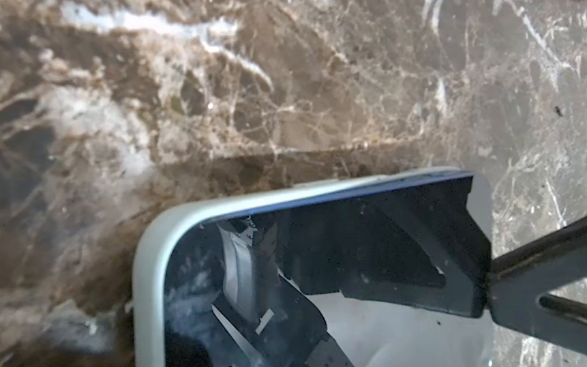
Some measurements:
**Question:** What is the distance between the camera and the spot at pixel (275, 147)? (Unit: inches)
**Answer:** 5.1 in

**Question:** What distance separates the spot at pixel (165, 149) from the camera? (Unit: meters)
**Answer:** 0.101 m

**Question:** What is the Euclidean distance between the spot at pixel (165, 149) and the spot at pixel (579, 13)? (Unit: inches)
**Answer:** 13.5 in

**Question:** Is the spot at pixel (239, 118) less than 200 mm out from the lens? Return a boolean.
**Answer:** true

